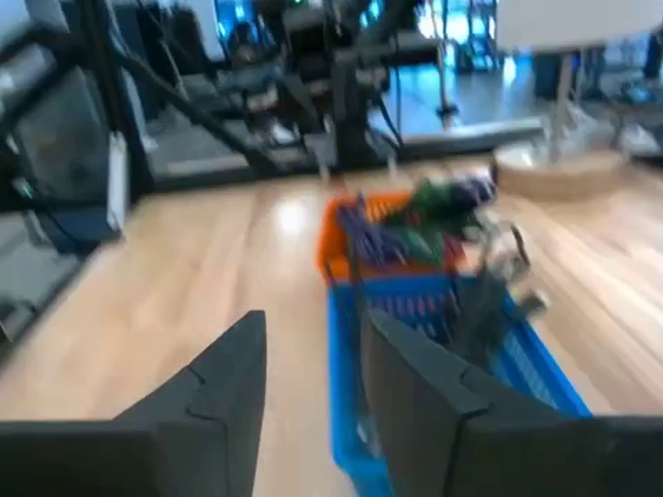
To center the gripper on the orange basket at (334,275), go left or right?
Easy: right.
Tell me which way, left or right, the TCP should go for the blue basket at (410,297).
Right, I think.
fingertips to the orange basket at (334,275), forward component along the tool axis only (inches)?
8.4 inches more.
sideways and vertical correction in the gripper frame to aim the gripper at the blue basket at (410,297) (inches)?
The in-plane displacement from the gripper axis to the blue basket at (410,297) amounts to 3.3 inches to the right and 3.4 inches down.
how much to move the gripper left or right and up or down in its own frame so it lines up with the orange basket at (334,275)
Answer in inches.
Go 1.4 inches to the right and 3.2 inches down.
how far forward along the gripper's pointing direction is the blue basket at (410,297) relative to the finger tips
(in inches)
Roughly 7.4 inches ahead of the tips.
